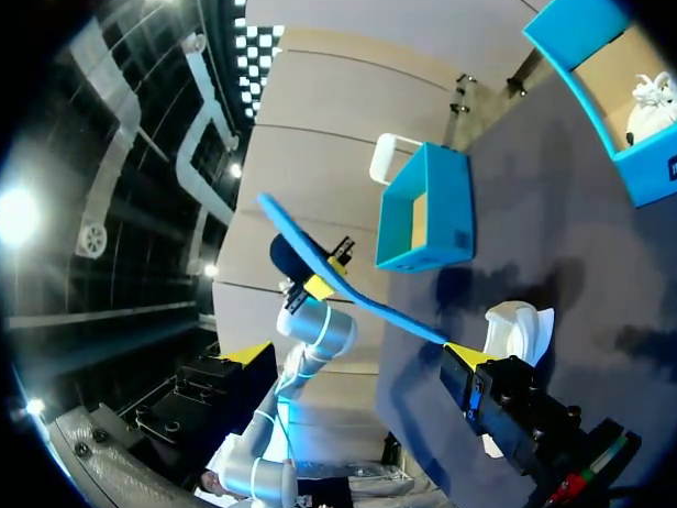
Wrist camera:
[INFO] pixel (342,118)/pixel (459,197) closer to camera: pixel (459,197)
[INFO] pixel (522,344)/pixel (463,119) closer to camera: pixel (522,344)
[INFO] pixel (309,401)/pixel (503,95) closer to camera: pixel (503,95)
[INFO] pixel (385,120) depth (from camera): 6.1 ft
